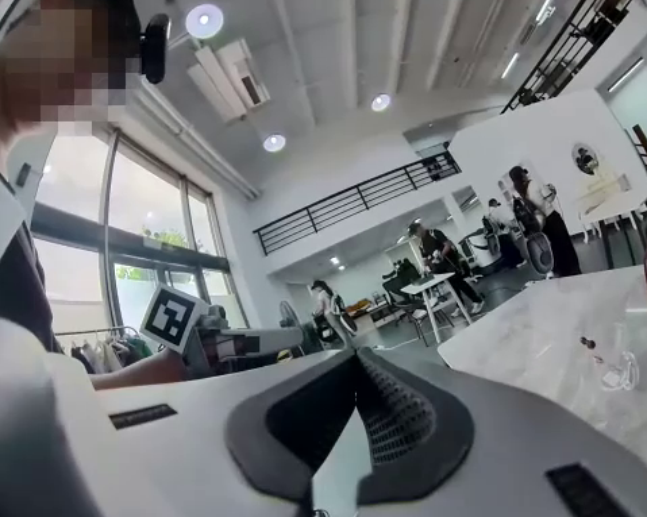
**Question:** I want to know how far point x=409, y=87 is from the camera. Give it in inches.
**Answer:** around 195.1in

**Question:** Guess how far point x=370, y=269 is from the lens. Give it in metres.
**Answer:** around 8.630m

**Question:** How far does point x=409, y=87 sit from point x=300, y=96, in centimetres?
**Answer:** around 370.6cm

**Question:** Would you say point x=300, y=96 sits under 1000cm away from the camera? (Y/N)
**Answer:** Y

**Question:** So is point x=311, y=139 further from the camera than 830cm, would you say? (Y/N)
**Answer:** N

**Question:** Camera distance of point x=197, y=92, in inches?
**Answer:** around 124.6in

